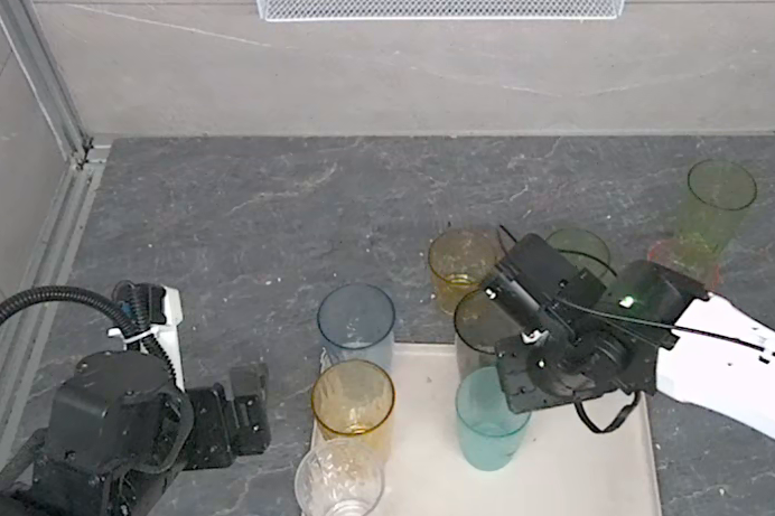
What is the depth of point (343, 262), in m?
1.10
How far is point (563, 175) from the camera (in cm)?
119.8
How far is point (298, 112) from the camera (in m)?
1.25
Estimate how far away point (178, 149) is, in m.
1.23
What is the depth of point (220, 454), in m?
0.61
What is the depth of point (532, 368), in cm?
70.9
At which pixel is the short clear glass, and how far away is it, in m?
(338, 478), 0.849 m
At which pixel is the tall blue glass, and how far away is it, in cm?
(357, 311), 87.4 cm
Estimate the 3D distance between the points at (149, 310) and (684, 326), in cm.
37.5
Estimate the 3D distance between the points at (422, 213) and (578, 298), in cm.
55.0
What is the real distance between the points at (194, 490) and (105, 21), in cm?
62.7
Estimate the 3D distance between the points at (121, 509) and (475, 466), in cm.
47.0
